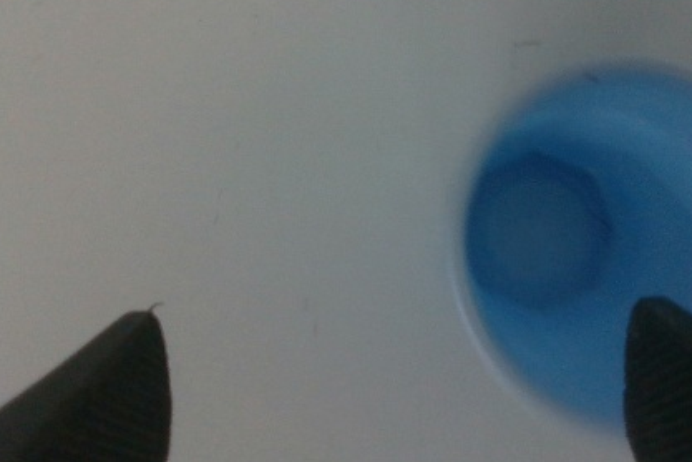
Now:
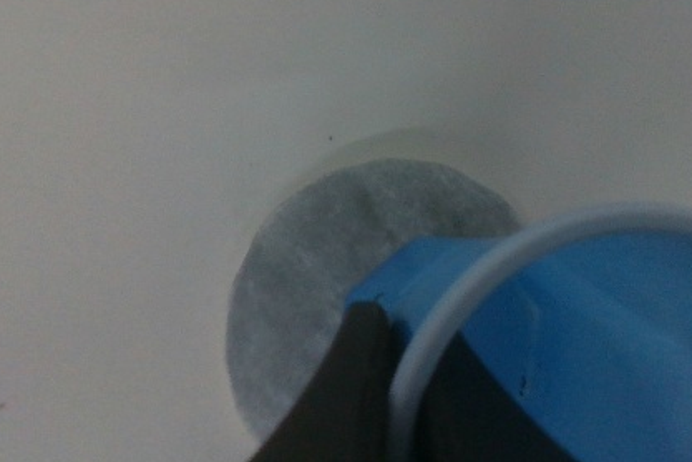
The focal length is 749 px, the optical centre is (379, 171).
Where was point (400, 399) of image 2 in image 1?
on the gripper
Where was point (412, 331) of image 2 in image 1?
on the gripper
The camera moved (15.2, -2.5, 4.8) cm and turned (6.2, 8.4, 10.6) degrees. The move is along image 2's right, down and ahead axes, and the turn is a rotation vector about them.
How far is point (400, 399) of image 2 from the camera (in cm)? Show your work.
Same point in image 1: it moves with the camera, so can't triangulate
Depth by eye ≈ 9.1 cm
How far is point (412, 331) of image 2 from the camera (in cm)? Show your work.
Same point in image 1: it moves with the camera, so can't triangulate
Depth by eye ≈ 10.5 cm
